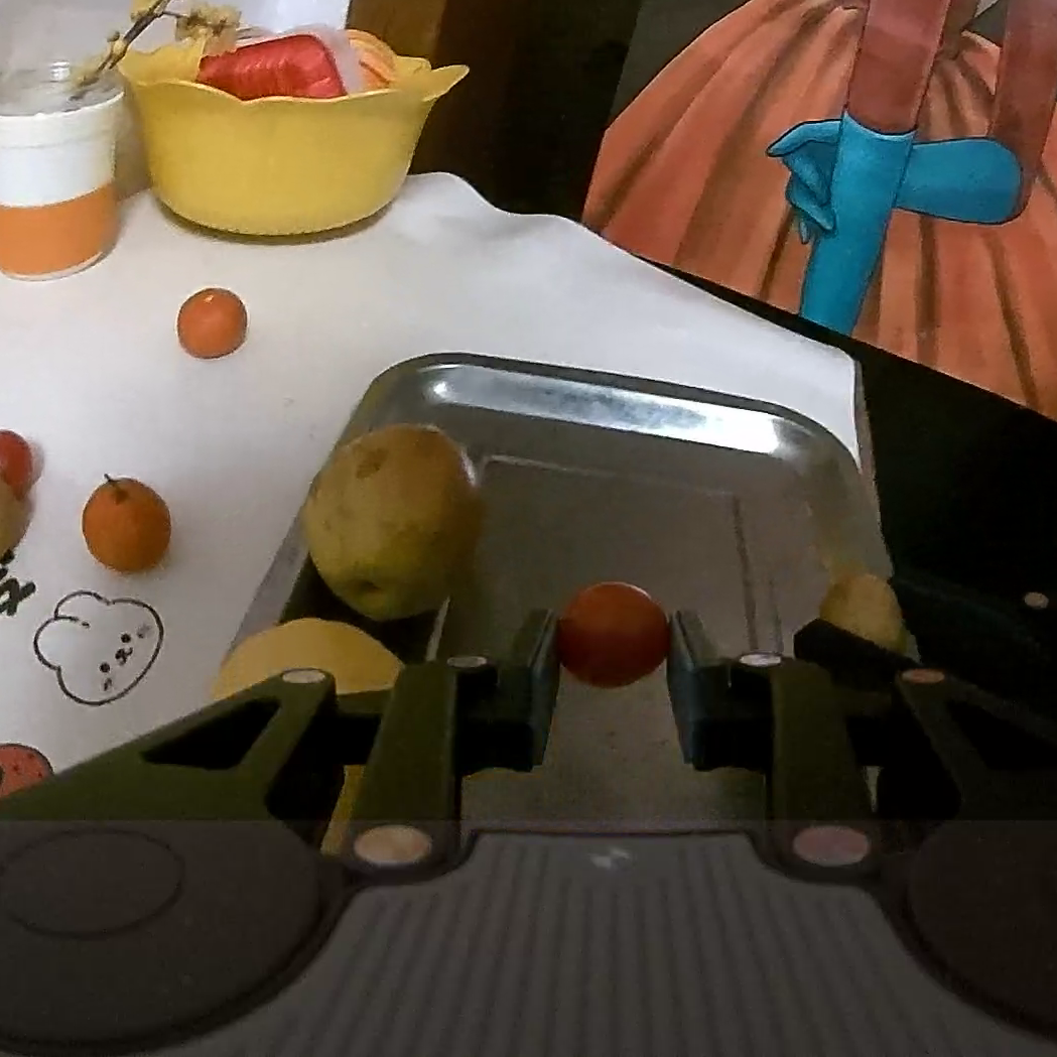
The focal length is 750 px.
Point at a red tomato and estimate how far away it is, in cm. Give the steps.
Position in the image: (613, 633)
Edge pixels: (604, 582), (621, 686)
Apparent span = √((621 - 604)² + (686 - 582)²) = 105 px
Physical span ≈ 2.0 cm
Depth = focal length × physical span / apparent span = 750 × 2.0 / 105 = 14.3 cm
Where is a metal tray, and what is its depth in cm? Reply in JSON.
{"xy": [608, 404], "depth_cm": 32.0}
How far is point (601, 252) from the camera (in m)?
0.498
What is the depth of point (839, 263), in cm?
71.0
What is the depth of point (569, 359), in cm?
37.3
